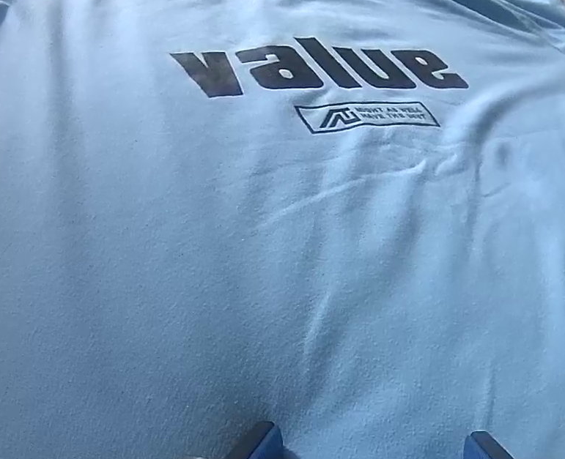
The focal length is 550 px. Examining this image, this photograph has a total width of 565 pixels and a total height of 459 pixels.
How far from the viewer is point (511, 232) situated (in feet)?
0.758

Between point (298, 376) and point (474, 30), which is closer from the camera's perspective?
point (298, 376)

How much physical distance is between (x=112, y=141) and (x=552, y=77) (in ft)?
1.059

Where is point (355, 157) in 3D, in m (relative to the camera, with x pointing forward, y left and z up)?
(0.244, -0.032, 0.033)

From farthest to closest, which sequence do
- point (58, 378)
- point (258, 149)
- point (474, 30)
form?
point (474, 30)
point (258, 149)
point (58, 378)

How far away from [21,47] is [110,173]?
132 millimetres

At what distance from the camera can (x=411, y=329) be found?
0.601ft

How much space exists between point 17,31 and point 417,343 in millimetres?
286

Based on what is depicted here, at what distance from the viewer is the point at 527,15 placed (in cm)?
46.6

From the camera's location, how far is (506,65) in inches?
14.57

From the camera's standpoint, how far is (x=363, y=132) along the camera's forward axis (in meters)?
0.259

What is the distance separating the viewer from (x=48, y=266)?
177mm

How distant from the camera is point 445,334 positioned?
0.184 m

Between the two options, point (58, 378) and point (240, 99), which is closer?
point (58, 378)

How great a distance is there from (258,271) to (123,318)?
0.162 feet

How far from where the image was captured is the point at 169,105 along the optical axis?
0.248 m

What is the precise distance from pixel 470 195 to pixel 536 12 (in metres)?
0.360

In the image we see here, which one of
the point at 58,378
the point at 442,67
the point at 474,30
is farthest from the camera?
the point at 474,30

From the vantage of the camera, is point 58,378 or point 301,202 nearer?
point 58,378

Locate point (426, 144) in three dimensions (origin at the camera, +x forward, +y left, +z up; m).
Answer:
(0.265, -0.070, 0.043)

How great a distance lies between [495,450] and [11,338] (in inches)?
5.73

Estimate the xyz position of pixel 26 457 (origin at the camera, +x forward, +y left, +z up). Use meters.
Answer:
(0.133, 0.075, -0.060)

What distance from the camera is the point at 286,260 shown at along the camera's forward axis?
19.5cm
